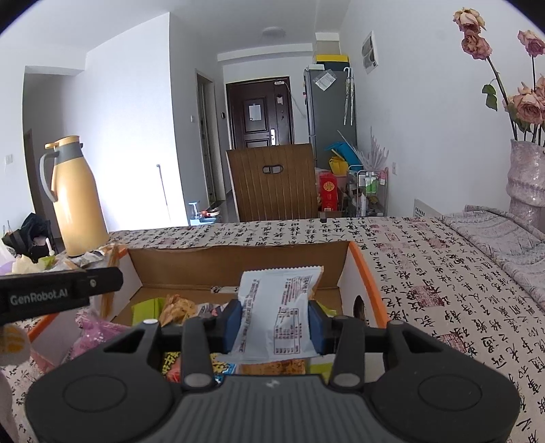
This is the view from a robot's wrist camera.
**Question:** Depth-wise, point (418, 111) or the cardboard box at (238, 262): which comes first? Answer in a sentence.
**Answer:** That's the cardboard box at (238, 262).

**Question:** For point (339, 332) and point (358, 369), whose distance to the camera is larger? Answer in a sentence.
**Answer:** That would be point (339, 332).

**Question:** Say how far point (66, 244) is from the cardboard box at (238, 262). [centimeters] Round it. Answer in a sentence.
**Answer:** They're about 54 centimeters apart.

**Question:** Between point (262, 112) and point (339, 332), how far is it in centimeters? Round it. Tell me briefly.
**Answer:** Close to 485 centimeters.

**Question:** Looking at this photo, what's the depth of point (218, 321) in centimeters? Round it. Answer in a sentence.
**Answer:** Its depth is about 10 centimeters.

**Question:** Could you tell me how far apart point (418, 111) and point (358, 369) really are in centimeters? Round it. Tell me briefly.
**Answer:** Roughly 156 centimeters in a straight line.

**Question:** Which is farther from the spot the photo was taken from, point (66, 244) or point (262, 112)? Answer in a sentence.
**Answer:** Point (262, 112) is further away.

**Question:** Judging from the image, how far is point (218, 321) from point (98, 127) in centimeters? Round it. Tell me briefly.
**Answer:** Straight line: 345 centimeters.

